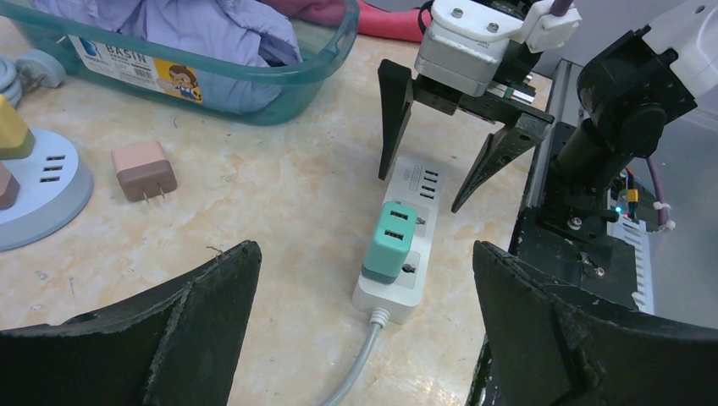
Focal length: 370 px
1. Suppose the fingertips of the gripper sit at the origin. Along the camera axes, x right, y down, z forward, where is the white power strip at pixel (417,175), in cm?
(5.0, -4.6, 19.9)
